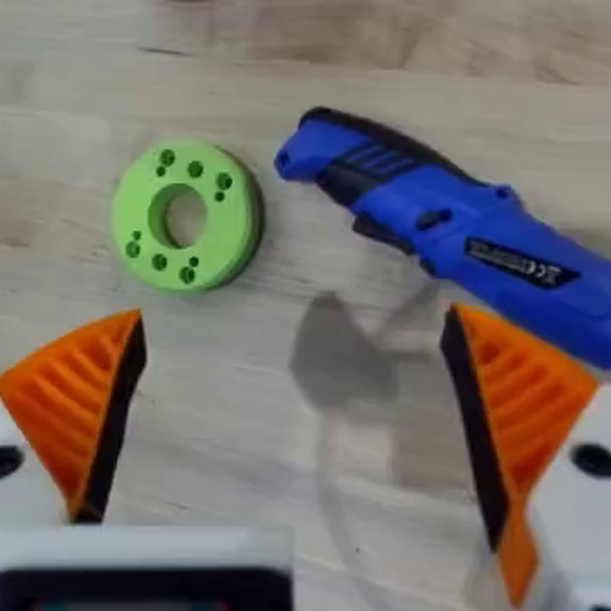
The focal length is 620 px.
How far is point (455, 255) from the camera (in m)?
0.292
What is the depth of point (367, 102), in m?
0.346
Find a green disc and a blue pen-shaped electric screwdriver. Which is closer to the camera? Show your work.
Green disc: at (180, 167), depth ≈ 35.7 cm
Blue pen-shaped electric screwdriver: at (452, 219), depth ≈ 29.2 cm
Depths: 29.2 < 35.7
Closer to the camera: blue pen-shaped electric screwdriver
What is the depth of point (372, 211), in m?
0.309
